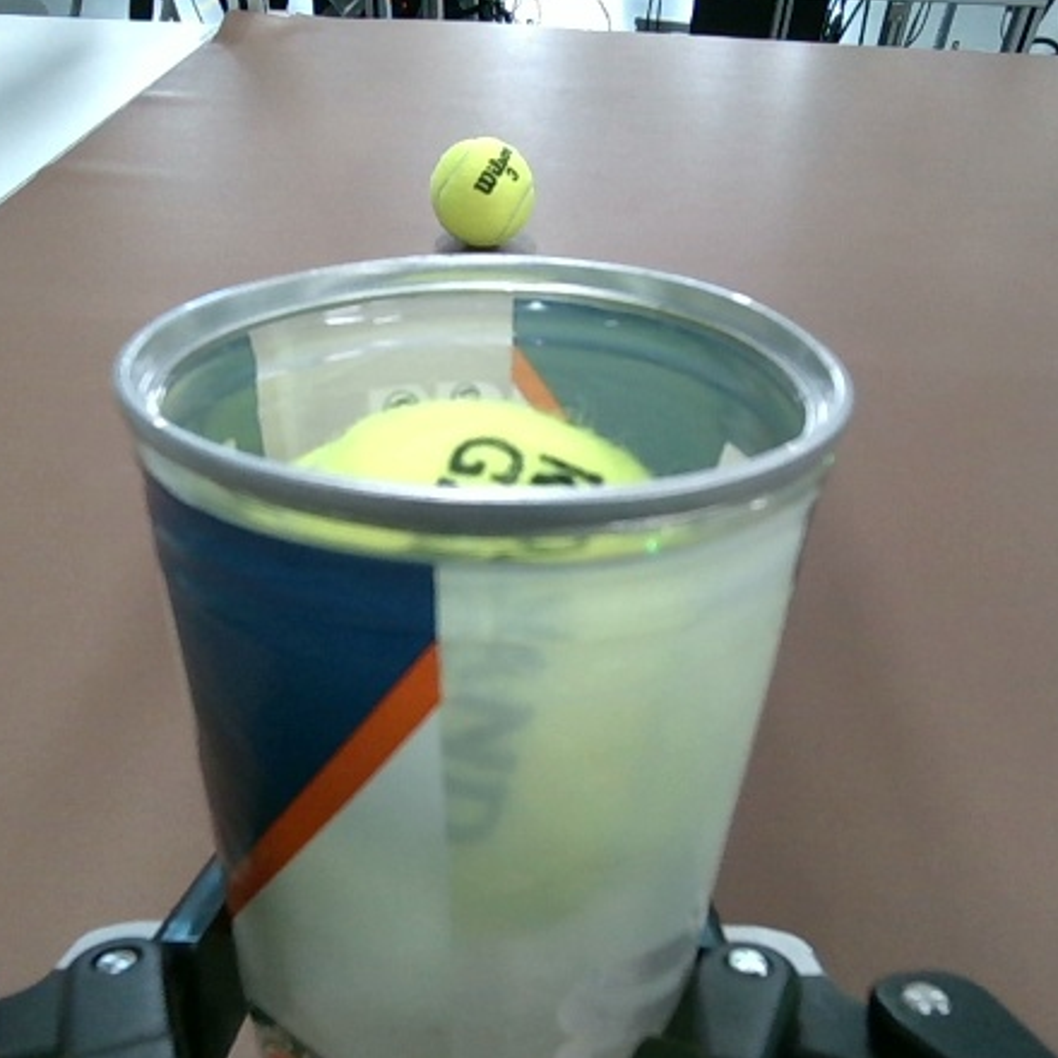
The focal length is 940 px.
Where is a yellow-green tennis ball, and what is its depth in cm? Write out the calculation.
Position in the image: (484, 181)
Endpoints: (431, 192), (535, 192)
Apparent size = 535 - 431 = 104 px
Real size: about 6.6 cm
Distance from the camera = focal length * real size / apparent size = 940 * 6.6 / 104 = 59.7 cm
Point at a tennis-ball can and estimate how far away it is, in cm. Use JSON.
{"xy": [477, 698], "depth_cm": 8.4}
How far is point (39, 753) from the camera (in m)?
0.311
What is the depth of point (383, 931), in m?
0.100
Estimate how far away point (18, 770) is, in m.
0.306
